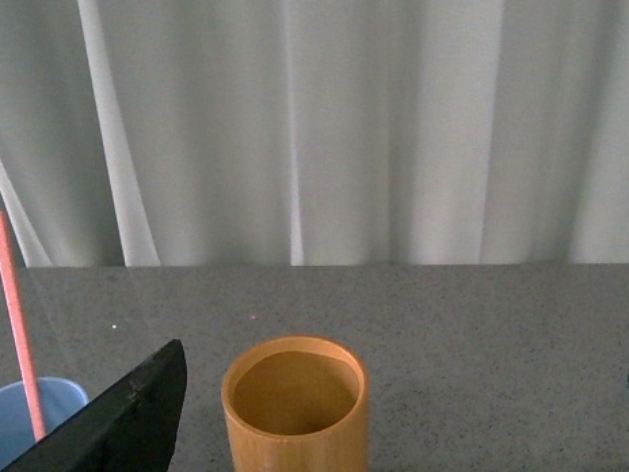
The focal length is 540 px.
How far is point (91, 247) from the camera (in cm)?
64.6
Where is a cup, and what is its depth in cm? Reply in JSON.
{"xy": [296, 389], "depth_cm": 34.3}
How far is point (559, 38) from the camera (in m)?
0.522
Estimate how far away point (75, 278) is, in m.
0.620
